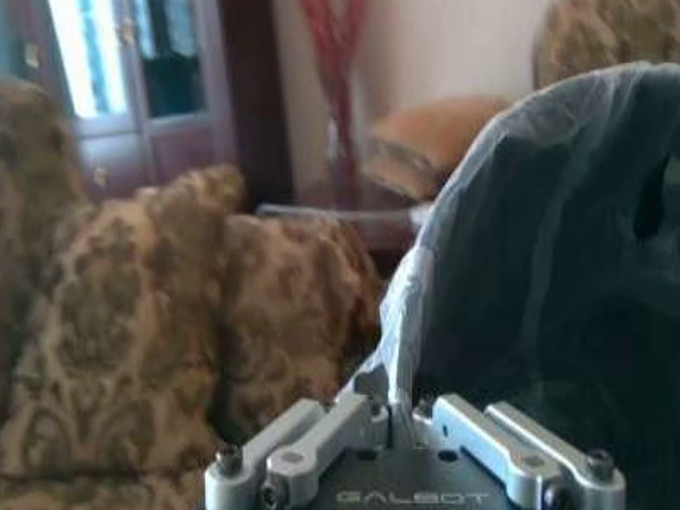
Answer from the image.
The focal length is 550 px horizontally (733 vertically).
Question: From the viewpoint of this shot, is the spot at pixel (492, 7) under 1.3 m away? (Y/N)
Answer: N

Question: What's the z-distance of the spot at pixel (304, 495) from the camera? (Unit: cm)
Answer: around 13.6 cm

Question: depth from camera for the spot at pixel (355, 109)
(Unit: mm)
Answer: around 2386 mm

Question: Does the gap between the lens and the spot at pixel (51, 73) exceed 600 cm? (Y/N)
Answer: N

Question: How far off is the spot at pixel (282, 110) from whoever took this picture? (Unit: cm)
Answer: around 249.1 cm

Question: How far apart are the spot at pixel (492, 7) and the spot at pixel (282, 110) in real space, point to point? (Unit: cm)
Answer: around 97.8 cm

